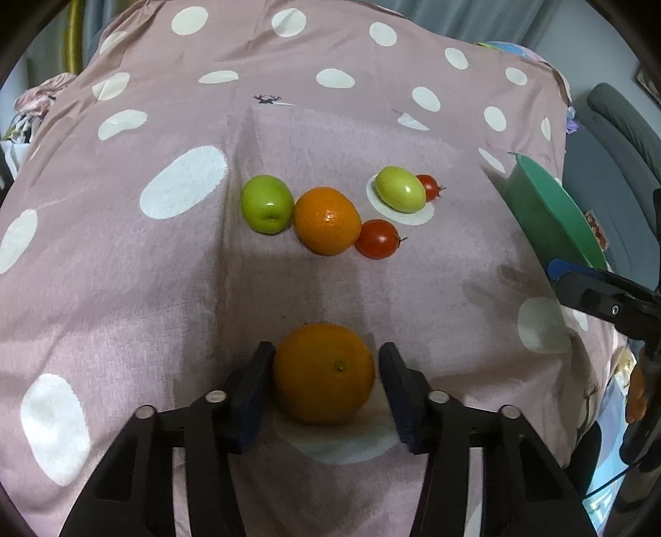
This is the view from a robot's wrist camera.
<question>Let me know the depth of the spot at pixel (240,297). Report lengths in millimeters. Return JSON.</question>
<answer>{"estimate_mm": 128}</answer>
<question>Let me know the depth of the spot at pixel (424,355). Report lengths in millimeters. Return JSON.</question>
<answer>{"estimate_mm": 149}</answer>
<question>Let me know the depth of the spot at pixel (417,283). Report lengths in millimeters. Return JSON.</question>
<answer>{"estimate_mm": 176}</answer>
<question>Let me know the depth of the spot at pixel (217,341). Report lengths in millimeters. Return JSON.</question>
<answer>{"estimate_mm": 101}</answer>
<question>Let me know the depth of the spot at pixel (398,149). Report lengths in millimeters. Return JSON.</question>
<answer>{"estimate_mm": 243}</answer>
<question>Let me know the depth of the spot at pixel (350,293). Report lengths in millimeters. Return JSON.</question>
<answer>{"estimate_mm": 159}</answer>
